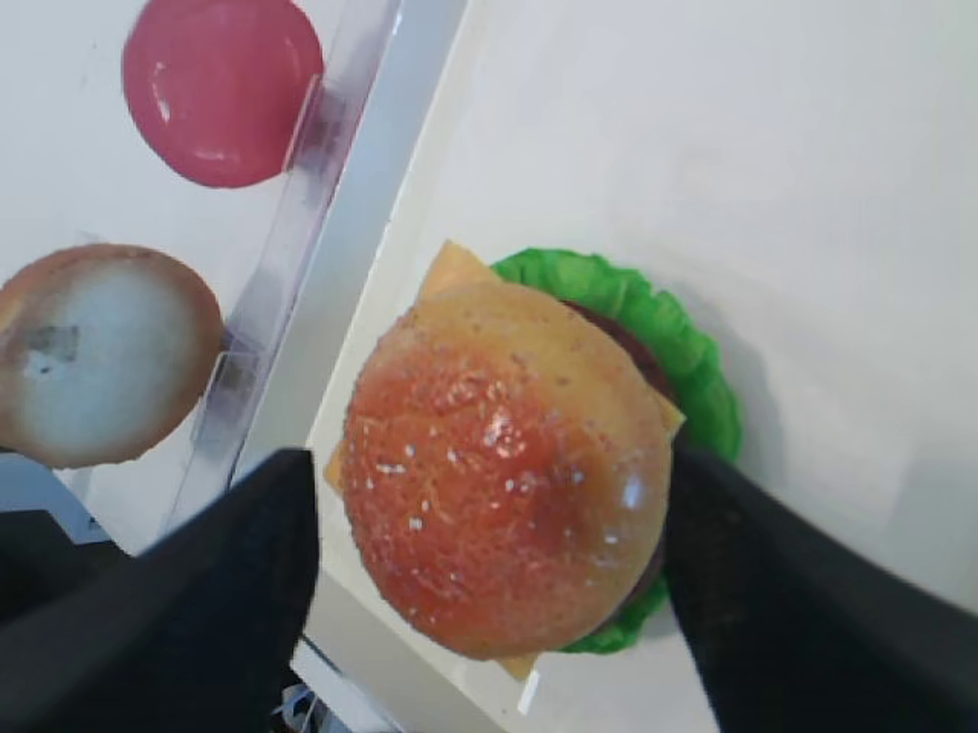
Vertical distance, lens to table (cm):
22.4
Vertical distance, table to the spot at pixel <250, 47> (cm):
4.5
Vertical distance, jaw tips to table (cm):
12.1
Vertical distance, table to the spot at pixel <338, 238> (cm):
1.7
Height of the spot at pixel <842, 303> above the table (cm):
0.0
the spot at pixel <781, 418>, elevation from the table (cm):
0.0
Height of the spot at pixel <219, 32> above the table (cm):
5.8
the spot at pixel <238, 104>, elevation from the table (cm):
4.3
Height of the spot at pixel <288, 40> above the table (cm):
3.0
